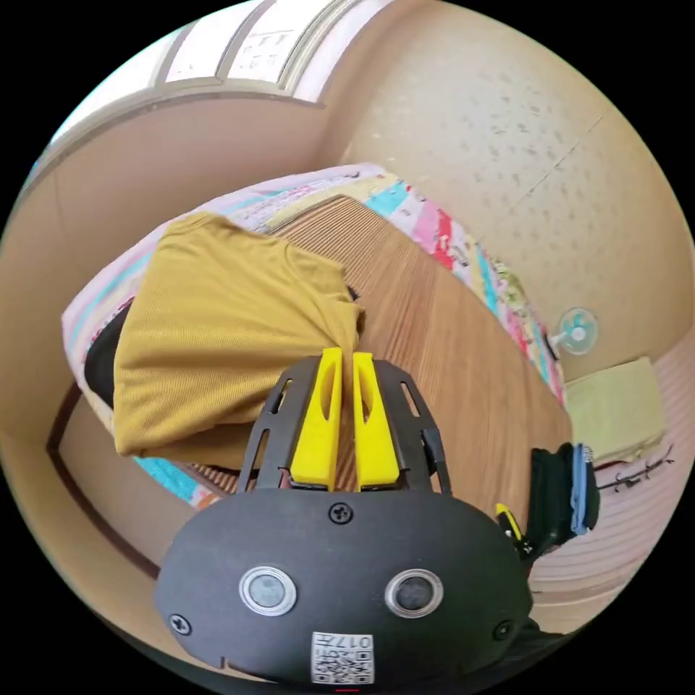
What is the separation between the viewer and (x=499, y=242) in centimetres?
96.7

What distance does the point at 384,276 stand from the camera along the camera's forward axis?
0.448m

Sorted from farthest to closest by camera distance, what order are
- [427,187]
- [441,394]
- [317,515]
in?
[427,187] → [441,394] → [317,515]

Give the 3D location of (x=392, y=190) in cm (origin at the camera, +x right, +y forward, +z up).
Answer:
(19.4, 78.2, 78.9)

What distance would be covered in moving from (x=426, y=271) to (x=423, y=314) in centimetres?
19.1

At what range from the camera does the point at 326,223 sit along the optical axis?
44.5 centimetres

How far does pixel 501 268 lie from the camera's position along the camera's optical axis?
3.254 ft

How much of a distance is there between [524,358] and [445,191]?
104.4 cm

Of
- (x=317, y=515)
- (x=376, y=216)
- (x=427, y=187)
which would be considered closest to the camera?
(x=317, y=515)

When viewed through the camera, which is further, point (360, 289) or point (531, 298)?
point (531, 298)

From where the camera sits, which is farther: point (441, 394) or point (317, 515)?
point (441, 394)

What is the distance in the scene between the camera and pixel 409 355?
15.10 inches

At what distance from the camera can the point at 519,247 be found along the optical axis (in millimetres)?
923

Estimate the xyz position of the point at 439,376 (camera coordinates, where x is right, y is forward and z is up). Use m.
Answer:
(0.181, 0.400, -0.043)

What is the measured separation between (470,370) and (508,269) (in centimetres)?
105.9

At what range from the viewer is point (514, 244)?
92.6cm

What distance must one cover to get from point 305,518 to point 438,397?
38.0 centimetres

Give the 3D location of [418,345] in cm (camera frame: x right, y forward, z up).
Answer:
(13.6, 40.4, 2.0)

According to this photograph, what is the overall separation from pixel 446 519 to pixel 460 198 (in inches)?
57.45

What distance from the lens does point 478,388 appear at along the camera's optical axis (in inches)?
17.78

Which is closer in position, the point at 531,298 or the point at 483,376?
the point at 483,376

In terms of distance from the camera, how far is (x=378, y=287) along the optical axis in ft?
1.384

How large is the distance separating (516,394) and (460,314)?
13.91 inches
